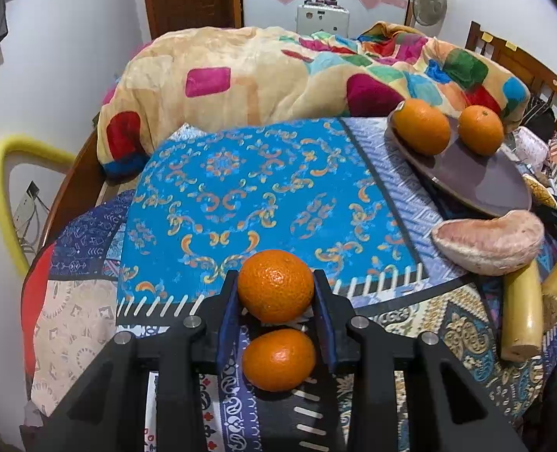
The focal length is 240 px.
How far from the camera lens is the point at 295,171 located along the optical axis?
19.3 centimetres

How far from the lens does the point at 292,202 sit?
17.4 centimetres

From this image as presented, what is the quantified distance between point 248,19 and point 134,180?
1717mm

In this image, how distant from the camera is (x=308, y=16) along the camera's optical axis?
1.102 meters

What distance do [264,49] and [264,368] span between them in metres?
0.633

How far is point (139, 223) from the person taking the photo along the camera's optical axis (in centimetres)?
16.7

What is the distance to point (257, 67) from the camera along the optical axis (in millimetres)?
397

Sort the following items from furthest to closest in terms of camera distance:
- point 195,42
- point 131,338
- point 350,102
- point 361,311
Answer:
point 195,42 → point 350,102 → point 361,311 → point 131,338

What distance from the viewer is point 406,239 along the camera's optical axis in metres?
0.152

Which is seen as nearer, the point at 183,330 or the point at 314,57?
the point at 183,330

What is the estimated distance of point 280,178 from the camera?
0.189 meters

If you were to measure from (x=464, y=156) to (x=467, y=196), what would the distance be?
0.271 ft

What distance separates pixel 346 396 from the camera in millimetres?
95

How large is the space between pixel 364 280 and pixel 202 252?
0.103 m

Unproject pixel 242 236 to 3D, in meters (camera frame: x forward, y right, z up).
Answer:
(0.157, -0.024, -0.007)

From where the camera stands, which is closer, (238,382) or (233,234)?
(238,382)

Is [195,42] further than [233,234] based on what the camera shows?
Yes

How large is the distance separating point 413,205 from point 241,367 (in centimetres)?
16.9

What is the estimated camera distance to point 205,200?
17.6 centimetres

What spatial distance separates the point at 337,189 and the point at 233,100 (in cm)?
30.2

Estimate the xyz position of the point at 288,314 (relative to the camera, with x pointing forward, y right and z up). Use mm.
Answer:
(99, 4, -39)

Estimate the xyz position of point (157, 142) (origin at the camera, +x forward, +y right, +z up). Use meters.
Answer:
(0.421, -0.247, 0.168)

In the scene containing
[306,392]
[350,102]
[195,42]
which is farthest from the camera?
[195,42]
